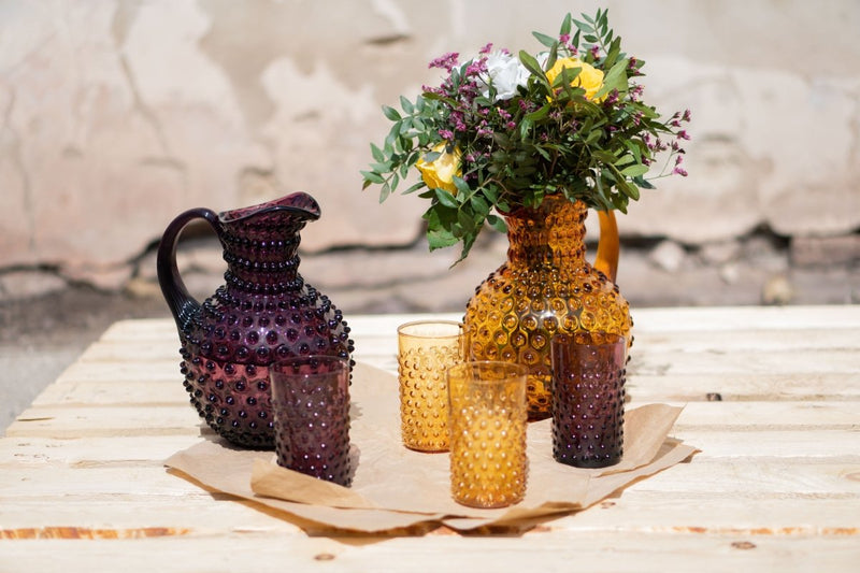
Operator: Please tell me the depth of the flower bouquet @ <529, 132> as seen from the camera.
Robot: 53.8 inches
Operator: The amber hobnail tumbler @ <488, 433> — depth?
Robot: 47.8 inches
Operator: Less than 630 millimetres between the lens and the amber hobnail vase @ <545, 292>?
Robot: No
